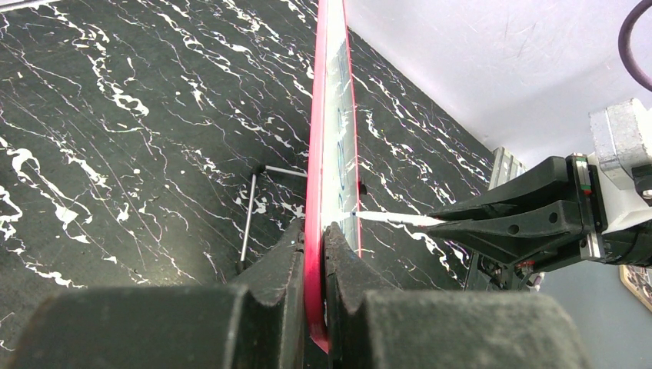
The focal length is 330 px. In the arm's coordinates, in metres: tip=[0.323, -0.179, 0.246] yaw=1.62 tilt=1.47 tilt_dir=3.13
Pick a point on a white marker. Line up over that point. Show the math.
White marker: pixel (422, 221)
Where the gripper would land: (314, 227)
Gap right in the image: about 0.157 m
Gap up in the image: about 0.079 m
Image right, in the arm's axes = (cos(yaw), sin(yaw)) = (cos(1.62), sin(1.62)) = (-0.049, 0.999)
Image up, in the arm's axes = (-sin(yaw), cos(yaw)) = (-0.999, -0.049)
Move = gap right * image right + gap up * image up = 0.157 * (-0.049, 0.999) + 0.079 * (-0.999, -0.049) = (-0.087, 0.153) m
New position = tip + move = (0.323, -0.179) + (-0.087, 0.153) = (0.236, -0.026) m
Distance to move = sqrt((-0.087)^2 + 0.153^2) = 0.176 m
Lined up before the move (within 0.02 m)? 0.176 >= 0.02, so no
